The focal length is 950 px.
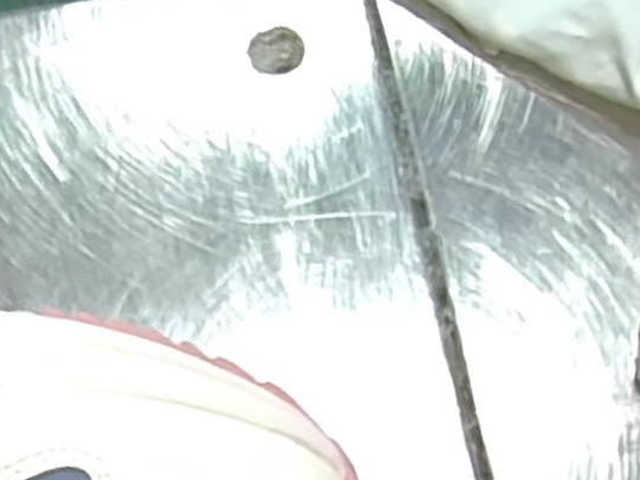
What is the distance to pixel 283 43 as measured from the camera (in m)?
0.314

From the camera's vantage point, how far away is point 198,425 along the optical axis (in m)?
0.190

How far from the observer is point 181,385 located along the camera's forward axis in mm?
194

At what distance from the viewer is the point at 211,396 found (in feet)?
0.641

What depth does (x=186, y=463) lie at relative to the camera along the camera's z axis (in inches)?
7.32

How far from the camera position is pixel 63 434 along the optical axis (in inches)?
7.12

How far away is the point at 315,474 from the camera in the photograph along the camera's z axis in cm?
19.7
